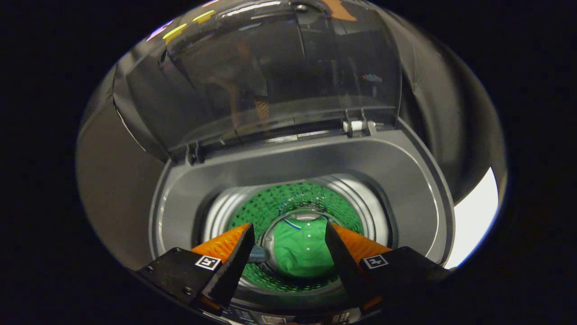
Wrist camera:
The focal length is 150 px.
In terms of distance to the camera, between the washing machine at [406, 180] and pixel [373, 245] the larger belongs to the washing machine at [406, 180].
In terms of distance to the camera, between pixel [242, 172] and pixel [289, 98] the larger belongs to pixel [242, 172].
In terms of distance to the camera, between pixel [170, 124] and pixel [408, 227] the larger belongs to pixel [170, 124].
